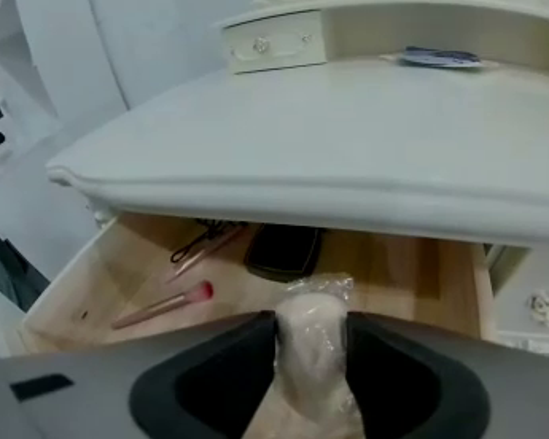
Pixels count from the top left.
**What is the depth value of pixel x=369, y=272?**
21.5 cm

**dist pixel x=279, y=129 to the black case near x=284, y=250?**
12.8 cm

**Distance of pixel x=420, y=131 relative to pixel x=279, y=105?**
12.1 cm

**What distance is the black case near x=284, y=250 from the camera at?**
24.2 cm

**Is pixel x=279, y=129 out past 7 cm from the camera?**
yes

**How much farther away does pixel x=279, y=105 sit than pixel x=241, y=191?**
7.8 cm

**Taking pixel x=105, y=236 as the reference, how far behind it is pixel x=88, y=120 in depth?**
46.6 cm

